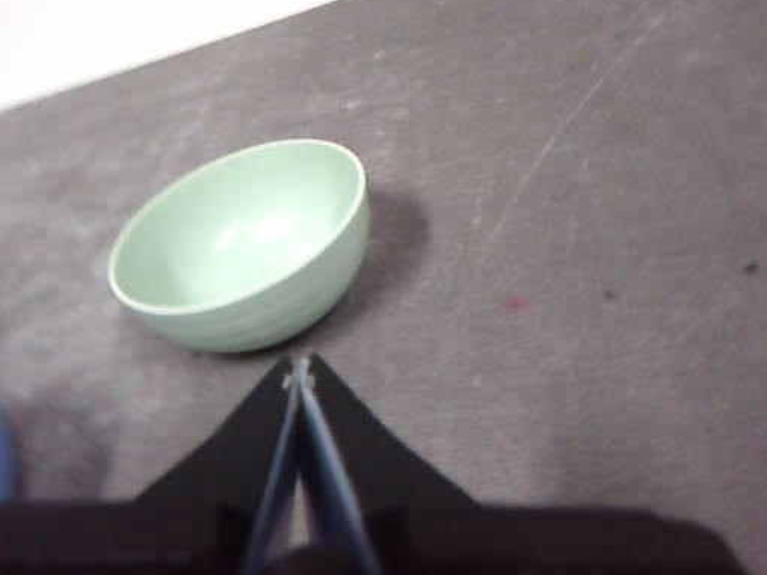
> The gripper won't move. Which way, right or left in this image, does the green bowl at pixel (x=243, y=245) have to travel to get in line with it?
right
> Suppose the gripper extends 0.45m forward. Do the fingertips end up beyond the point level with the green bowl at pixel (x=243, y=245)?
yep
